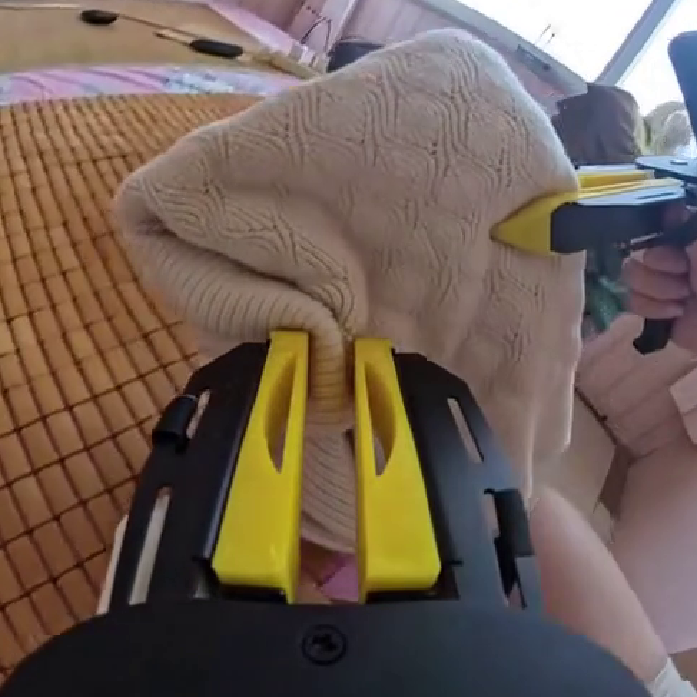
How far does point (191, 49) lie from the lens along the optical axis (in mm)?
1124

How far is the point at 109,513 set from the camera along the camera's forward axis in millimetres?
337

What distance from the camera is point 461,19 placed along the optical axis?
1.806 m

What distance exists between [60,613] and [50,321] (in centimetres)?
33.3

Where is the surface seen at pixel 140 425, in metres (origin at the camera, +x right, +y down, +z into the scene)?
(-0.227, 0.087, 0.405)

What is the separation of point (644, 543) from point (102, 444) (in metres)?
1.958

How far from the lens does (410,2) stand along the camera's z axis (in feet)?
6.095

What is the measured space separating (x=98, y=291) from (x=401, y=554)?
1.789 ft

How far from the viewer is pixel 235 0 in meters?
1.811

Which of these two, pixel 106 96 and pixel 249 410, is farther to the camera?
pixel 106 96

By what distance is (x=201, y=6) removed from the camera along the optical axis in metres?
1.576

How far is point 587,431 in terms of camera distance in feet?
6.552

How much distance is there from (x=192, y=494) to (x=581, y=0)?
2.592 meters

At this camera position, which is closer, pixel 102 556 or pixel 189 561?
pixel 189 561

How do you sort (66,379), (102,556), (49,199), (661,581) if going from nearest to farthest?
(102,556) < (66,379) < (49,199) < (661,581)

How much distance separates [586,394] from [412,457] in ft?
8.079

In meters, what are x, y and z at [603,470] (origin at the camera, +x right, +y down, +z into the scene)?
(1.362, 0.660, 1.870)

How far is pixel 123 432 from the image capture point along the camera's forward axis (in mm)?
391

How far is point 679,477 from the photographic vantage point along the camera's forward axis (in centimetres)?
149.7

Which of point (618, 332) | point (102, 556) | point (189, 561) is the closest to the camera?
point (189, 561)

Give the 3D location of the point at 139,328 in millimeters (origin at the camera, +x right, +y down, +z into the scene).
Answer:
(-265, -24, 471)

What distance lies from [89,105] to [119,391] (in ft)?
2.446

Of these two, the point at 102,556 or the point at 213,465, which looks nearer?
the point at 213,465
